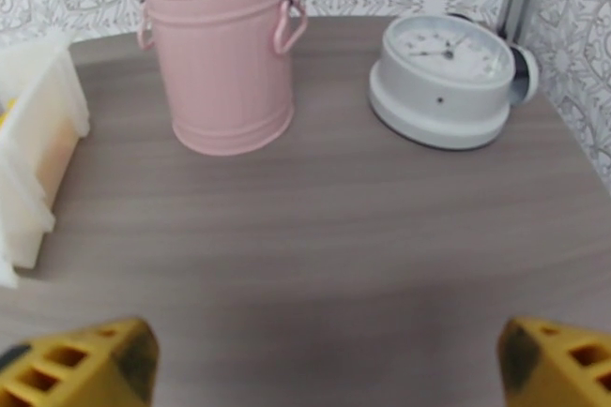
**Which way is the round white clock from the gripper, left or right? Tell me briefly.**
Hmm, right.

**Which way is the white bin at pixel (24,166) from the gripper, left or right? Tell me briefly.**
Hmm, left.

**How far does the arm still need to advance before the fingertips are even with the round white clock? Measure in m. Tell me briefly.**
0.180 metres in the pointing direction.

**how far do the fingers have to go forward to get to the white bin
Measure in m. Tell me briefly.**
Roughly 0.091 metres ahead of the tips.

